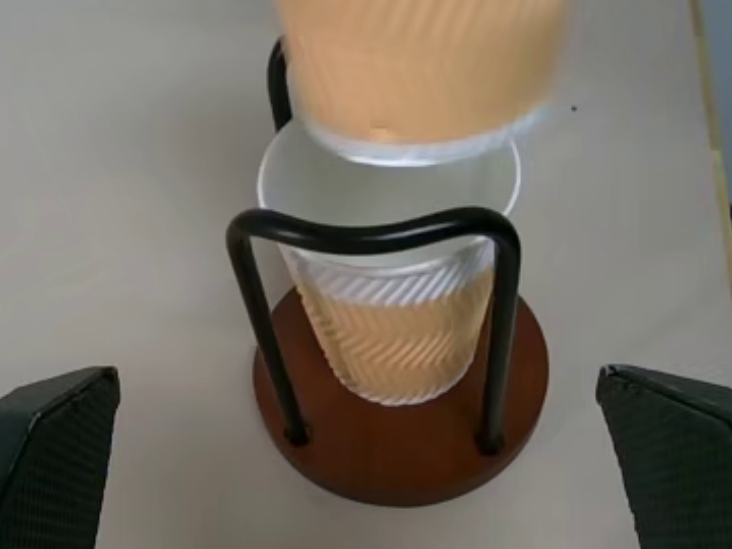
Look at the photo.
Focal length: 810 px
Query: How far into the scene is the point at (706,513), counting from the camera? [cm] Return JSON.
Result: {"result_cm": 8.2}
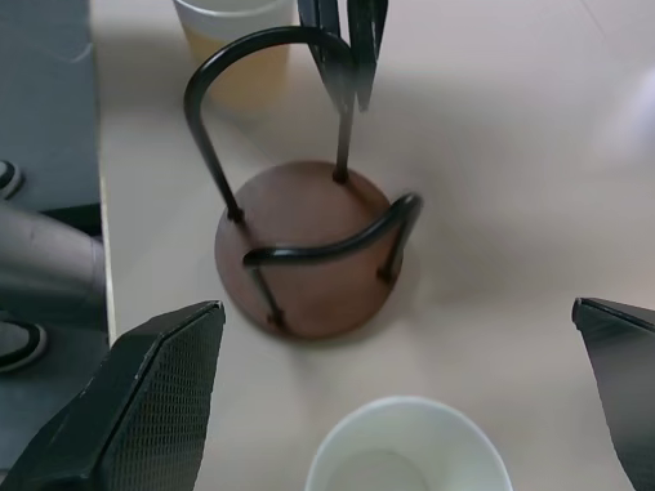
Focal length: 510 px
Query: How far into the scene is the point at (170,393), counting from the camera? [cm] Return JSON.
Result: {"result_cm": 7.5}
